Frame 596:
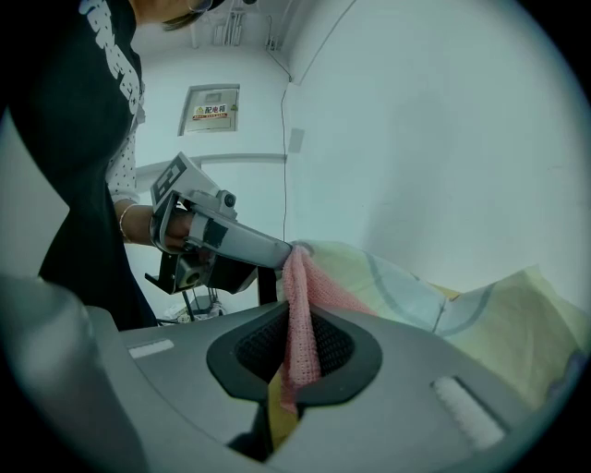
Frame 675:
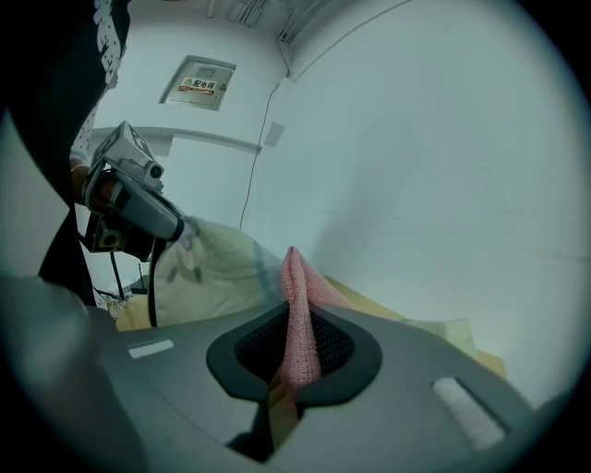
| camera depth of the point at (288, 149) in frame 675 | 81.7 centimeters |
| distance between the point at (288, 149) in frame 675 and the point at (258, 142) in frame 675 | 31.7 centimeters |
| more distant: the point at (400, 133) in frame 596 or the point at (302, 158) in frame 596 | the point at (302, 158) in frame 596 |
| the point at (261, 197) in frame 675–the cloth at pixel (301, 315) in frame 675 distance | 107.6 centimeters |
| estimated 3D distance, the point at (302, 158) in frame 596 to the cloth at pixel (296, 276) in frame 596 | 105.8 centimeters |
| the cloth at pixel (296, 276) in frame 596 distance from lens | 10.8 centimeters |
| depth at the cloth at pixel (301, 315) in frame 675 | 8.3 centimeters |
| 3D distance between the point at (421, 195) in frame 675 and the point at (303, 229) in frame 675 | 48.5 centimeters |
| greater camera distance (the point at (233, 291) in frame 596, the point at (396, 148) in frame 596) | the point at (396, 148) in frame 596 |
